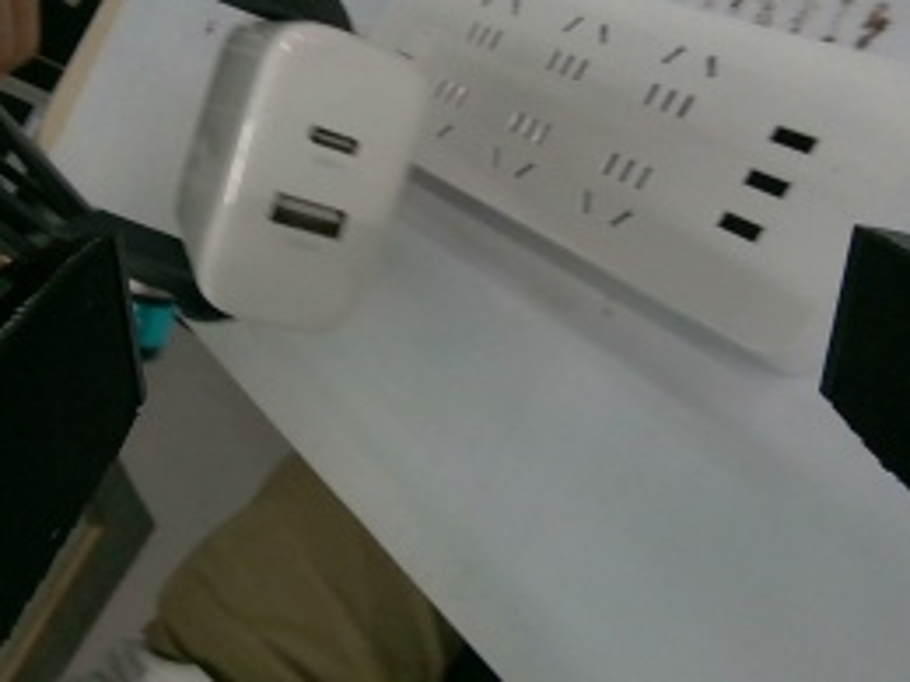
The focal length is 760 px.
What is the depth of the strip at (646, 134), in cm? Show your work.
True size ≈ 8.6 cm
Edges: (581, 261), (708, 16)
Size in the image = sqrt((708 - 581)^2 + (261 - 16)^2) = 276 px
Distance = focal length * true size / size in the image = 760 * 8.6 / 276 = 23.7 cm
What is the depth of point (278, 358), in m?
0.354
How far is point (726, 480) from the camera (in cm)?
22.1
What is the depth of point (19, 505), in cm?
7.1
